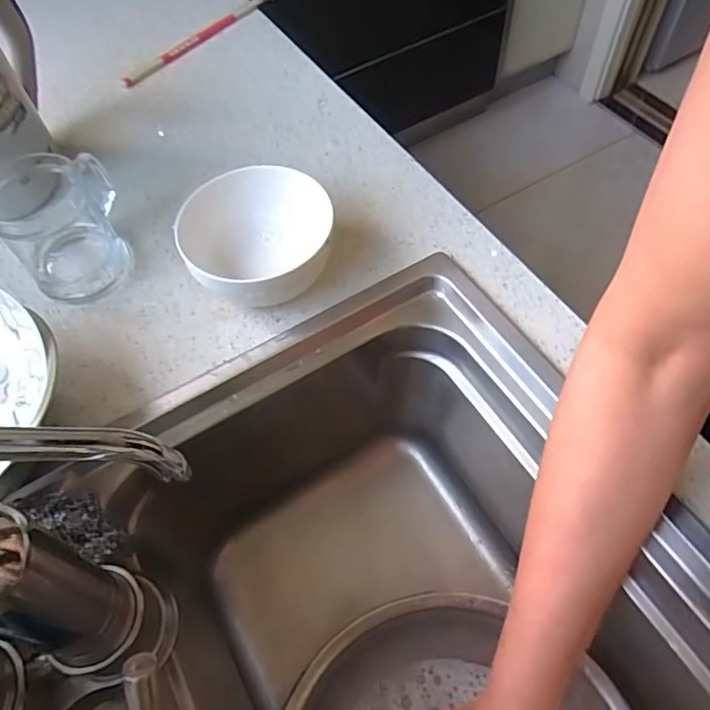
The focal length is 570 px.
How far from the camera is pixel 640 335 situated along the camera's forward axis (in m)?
0.290

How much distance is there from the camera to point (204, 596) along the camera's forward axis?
54.3cm

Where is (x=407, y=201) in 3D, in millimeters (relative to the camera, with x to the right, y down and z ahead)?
(49, -145, 542)

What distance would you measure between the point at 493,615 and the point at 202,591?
0.269 m

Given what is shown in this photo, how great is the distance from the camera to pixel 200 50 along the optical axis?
702 mm

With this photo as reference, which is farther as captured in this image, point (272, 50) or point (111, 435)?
point (272, 50)

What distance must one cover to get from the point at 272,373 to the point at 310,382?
0.033 metres

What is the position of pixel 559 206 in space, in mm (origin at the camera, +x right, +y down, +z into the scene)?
(611, -444, 1718)

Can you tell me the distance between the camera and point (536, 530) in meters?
0.338

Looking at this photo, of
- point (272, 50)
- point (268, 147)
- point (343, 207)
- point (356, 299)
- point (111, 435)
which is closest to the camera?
point (111, 435)

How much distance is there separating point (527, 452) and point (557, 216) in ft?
4.716

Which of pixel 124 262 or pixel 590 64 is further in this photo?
pixel 590 64

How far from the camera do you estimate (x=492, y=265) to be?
1.618 ft

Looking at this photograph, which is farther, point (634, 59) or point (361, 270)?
point (634, 59)

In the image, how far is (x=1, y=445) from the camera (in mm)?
153

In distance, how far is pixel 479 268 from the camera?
1.610 feet

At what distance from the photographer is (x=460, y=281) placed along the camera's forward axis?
477 millimetres

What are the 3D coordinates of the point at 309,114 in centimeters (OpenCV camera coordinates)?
(-4.9, -25.7, 61.3)

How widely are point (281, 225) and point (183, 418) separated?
19.1 cm

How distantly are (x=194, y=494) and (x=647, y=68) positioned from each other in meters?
2.098

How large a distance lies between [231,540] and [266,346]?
224 mm

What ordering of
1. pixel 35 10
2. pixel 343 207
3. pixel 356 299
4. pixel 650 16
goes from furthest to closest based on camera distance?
pixel 650 16
pixel 35 10
pixel 343 207
pixel 356 299

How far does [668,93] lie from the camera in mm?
2012
